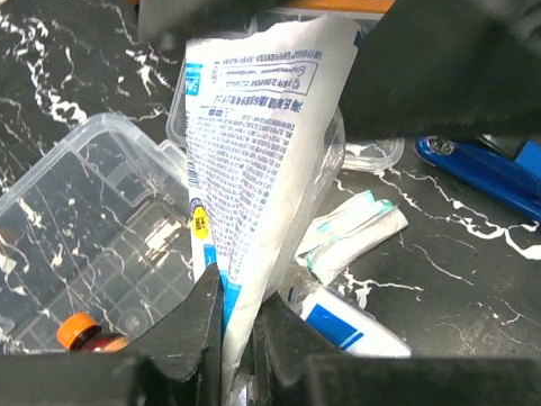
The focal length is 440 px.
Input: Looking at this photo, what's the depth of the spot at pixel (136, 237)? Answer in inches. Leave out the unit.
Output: 15.1
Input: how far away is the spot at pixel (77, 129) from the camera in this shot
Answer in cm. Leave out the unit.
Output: 28.4
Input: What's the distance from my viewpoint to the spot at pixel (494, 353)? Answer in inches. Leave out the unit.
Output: 13.1
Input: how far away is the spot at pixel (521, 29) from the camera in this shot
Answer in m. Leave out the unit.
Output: 0.107
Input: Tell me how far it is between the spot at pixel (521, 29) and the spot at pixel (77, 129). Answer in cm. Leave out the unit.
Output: 25.7
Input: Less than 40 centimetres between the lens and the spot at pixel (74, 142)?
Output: Yes.
